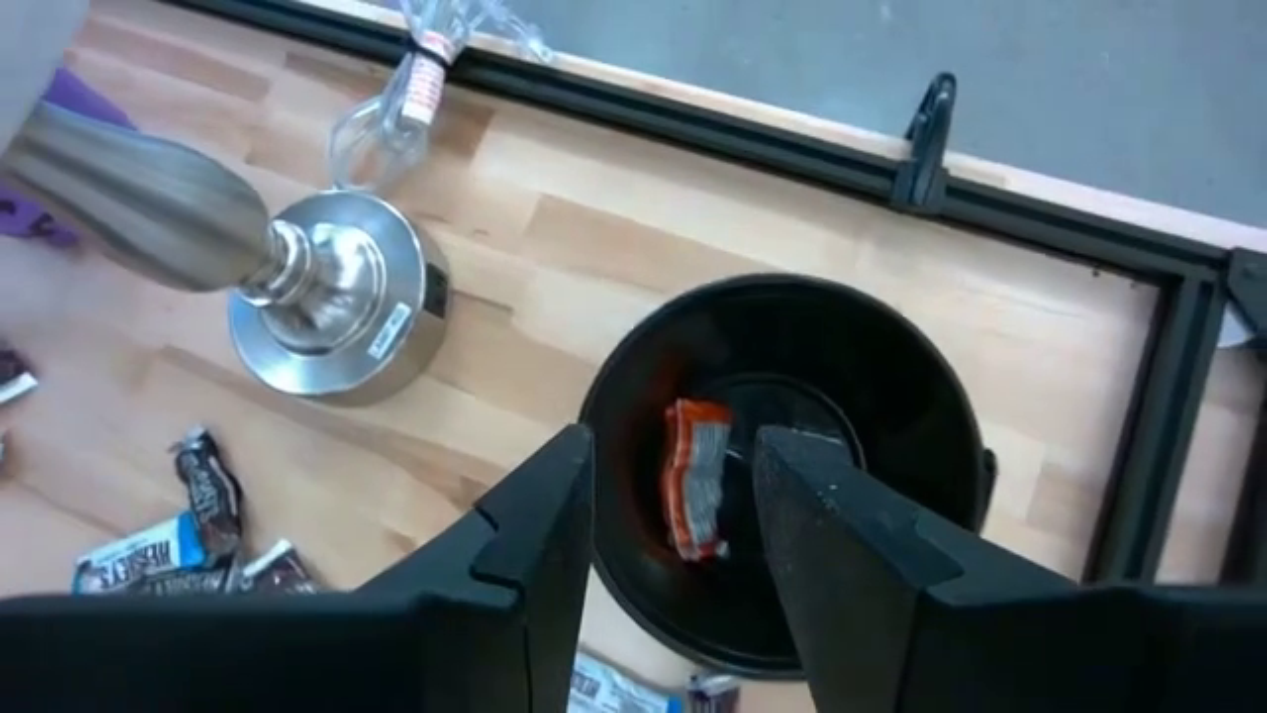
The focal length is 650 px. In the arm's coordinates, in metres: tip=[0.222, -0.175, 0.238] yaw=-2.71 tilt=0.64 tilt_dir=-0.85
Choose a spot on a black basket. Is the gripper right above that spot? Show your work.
Black basket: pixel (872, 377)
Going straight down, the gripper lands at: (749, 498)
Gap right in the picture ≈ 0.060 m
Gap up in the picture ≈ 0.053 m
Picture right, in the arm's axes = (cos(yaw), sin(yaw)) = (cos(-2.71), sin(-2.71)) = (-0.908, -0.418)
Picture up, in the arm's axes = (-sin(yaw), cos(yaw)) = (0.418, -0.908)
Move = gap right × picture right + gap up × picture up = 0.060 × (-0.908, -0.418) + 0.053 × (0.418, -0.908) = (-0.032, -0.073) m
New position = tip + move = (0.222, -0.175) + (-0.032, -0.073) = (0.190, -0.248) m
Distance to move = √((-0.032)² + (-0.073)²) = 0.080 m
Lined up (within 0.02 m)? 0.080 ≥ 0.02, so no
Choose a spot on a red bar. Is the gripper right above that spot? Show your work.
Red bar: pixel (693, 486)
Going straight down, the gripper lands at: (749, 498)
Gap right in the picture ≈ -0.027 m
Gap up in the picture ≈ 0.006 m
Picture right, in the arm's axes = (cos(yaw), sin(yaw)) = (cos(-2.71), sin(-2.71)) = (-0.908, -0.418)
Picture up, in the arm's axes = (-sin(yaw), cos(yaw)) = (0.418, -0.908)
Move = gap right × picture right + gap up × picture up = -0.027 × (-0.908, -0.418) + 0.006 × (0.418, -0.908) = (0.027, 0.006) m
New position = tip + move = (0.222, -0.175) + (0.027, 0.006) = (0.249, -0.169) m
Distance to move = √(0.027² + 0.006²) = 0.028 m
Lined up (within 0.02 m)? 0.028 ≥ 0.02, so no
